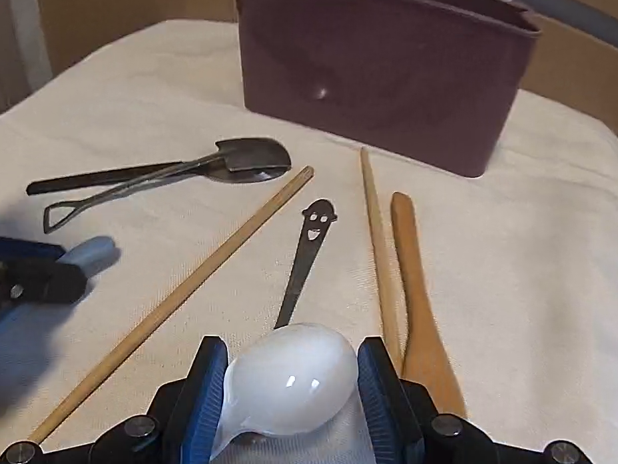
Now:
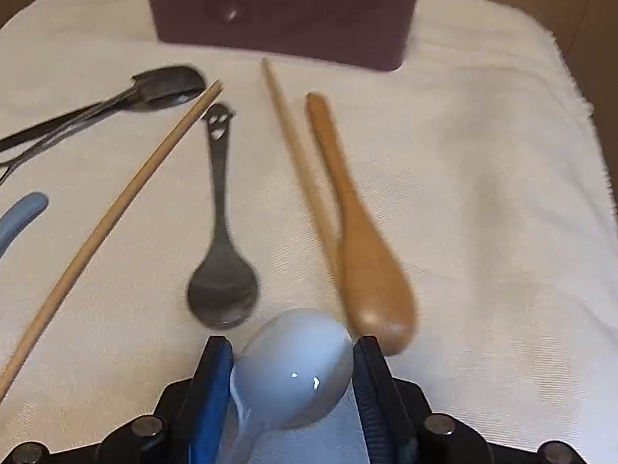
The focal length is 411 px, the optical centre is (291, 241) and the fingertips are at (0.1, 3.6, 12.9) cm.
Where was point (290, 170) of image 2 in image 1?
[367, 269]
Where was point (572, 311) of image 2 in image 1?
out of view
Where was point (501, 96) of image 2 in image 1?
[578, 215]
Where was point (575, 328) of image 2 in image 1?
out of view
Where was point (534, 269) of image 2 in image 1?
[589, 397]
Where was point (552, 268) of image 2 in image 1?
[606, 397]
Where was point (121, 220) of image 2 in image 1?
[193, 295]
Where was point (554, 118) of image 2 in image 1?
out of view
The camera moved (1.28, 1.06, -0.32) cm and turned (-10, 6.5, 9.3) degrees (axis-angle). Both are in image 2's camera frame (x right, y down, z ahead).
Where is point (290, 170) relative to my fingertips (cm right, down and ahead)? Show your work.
Same point in image 1: (367, 269)
Lens distortion: small
Without the rotation = (367, 269) rotated by (10, -6.5, -9.3) degrees = (318, 189)
Shift in x = 318 - 290 = 28 px
Pixels from centre = 318 - 291 = 27 px
Depth = (focal length * move right - pixels from centre * move ahead) / shift = (411 * 1.28 - 27 * (-0.32)) / 28 = (526.08 - (-8.64)) / 28 = 534.72 / 28 = 19.1 cm
Right of the camera = (x - centre x) * depth / focal length = (290 - 291) * 19.1 / 411 = 0.0 cm
Down from the camera = (y - centre y) * depth / focal length = (170 - 241) * 19.1 / 411 = -3.3 cm
Offset = (right, down, depth) - fingertips = (0.0, -3.3, 19.1) - (0.1, 3.6, 12.9) = (-0.1, -6.9, 6.2) cm
Would the fingertips close on that exact spot? no
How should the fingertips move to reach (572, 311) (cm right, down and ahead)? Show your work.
Same point in image 1: out of view, so can't triangulate
Depth ~ 14.9 cm
Right of the camera ~ 12.4 cm
Down from the camera ~ 3.1 cm
Offset = (right, down, depth) - fingertips = (12.4, 3.1, 14.9) - (0.1, 3.6, 12.9) = (12.3, -0.5, 2.0) cm
Would the fingertips close on that exact spot? no
